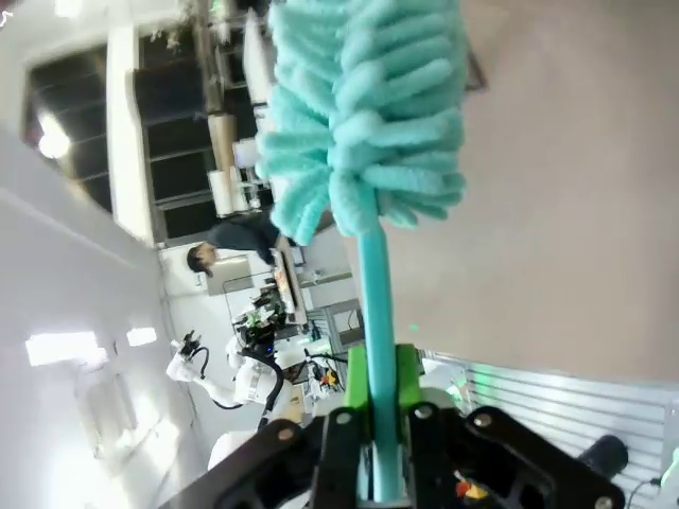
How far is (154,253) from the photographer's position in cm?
591.6

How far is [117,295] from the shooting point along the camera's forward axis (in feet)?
12.59

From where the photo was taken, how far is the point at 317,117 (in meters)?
0.12

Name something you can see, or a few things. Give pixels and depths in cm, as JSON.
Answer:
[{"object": "duster", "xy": [366, 118], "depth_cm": 11.0}]

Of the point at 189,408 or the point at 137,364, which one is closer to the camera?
the point at 137,364

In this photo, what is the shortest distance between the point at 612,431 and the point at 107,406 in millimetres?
3423

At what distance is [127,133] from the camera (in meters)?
4.97

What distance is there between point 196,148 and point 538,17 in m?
6.55

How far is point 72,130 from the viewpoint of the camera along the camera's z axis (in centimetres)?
465.5

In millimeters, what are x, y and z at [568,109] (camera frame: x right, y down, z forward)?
(248, -163, 329)

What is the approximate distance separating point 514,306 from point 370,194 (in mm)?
464

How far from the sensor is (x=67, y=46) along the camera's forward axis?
363.8 cm

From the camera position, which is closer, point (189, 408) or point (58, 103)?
point (58, 103)

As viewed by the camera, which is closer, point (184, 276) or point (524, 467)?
point (524, 467)

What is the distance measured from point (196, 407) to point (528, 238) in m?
6.35

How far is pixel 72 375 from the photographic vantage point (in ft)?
7.63

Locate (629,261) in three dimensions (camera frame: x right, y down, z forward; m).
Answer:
(0.298, -0.004, 0.305)

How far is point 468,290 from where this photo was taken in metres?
0.61
